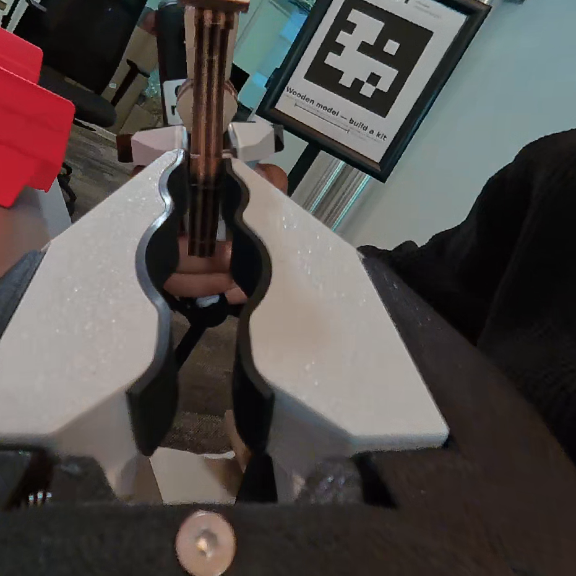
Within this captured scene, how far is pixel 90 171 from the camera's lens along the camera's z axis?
2.939 metres

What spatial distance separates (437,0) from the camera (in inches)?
29.91

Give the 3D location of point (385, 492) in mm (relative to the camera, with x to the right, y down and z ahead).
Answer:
(11, 23, 67)

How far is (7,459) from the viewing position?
6.1 cm

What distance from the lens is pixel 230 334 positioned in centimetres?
215.9

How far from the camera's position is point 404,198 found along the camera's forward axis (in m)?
3.023

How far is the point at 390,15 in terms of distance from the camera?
0.770 metres

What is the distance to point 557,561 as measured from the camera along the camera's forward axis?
0.064 meters

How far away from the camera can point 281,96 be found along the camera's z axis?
81.4cm

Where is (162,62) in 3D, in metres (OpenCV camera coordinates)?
(-0.083, -0.149, 0.294)

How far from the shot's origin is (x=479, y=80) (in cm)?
286.9

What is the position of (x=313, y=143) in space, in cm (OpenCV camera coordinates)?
(3.6, -25.5, 83.1)
